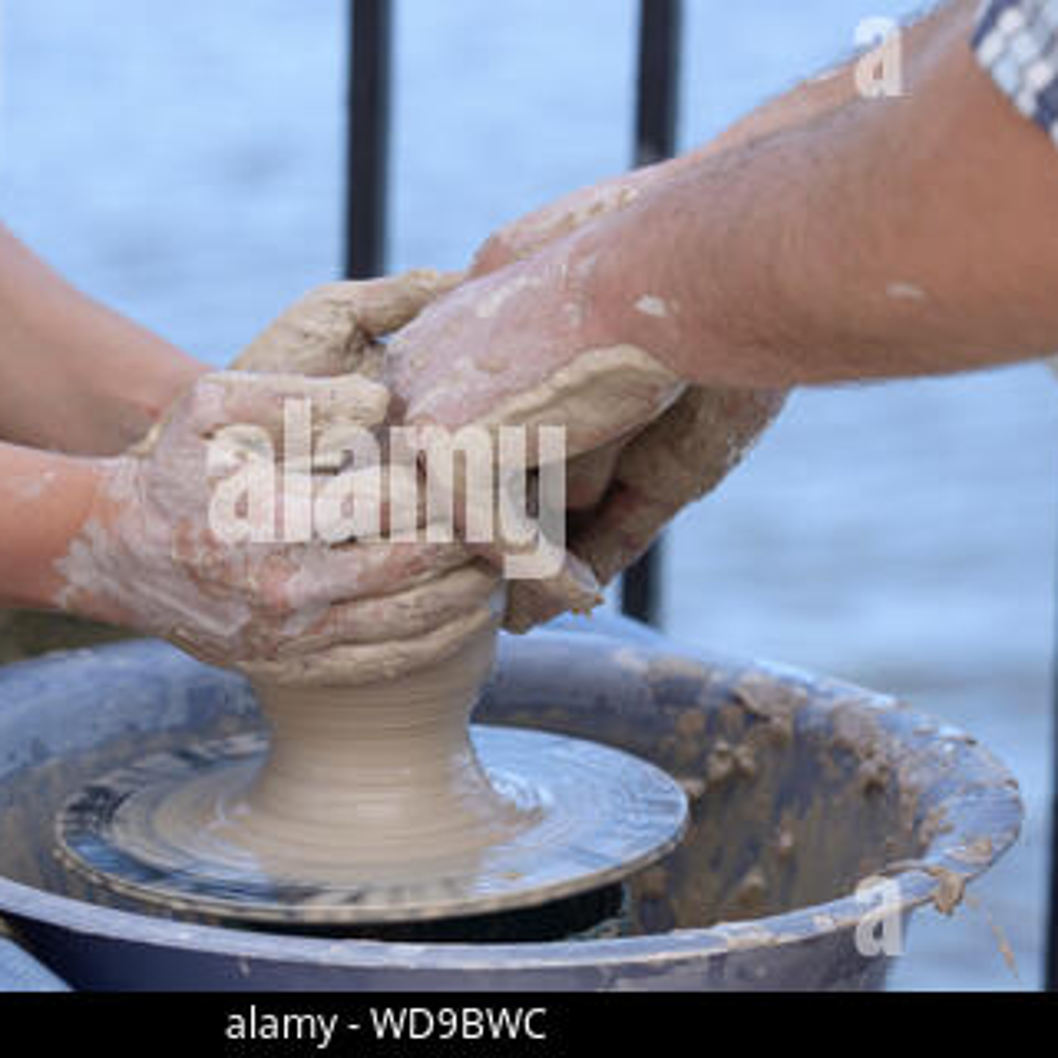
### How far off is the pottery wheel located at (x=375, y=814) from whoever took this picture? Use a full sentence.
From the viewpoint of this photo, the pottery wheel located at (x=375, y=814) is 1.3 m away.

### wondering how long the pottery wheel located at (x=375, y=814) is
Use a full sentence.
A ruler laid along the pottery wheel located at (x=375, y=814) would read about 0.3 m.

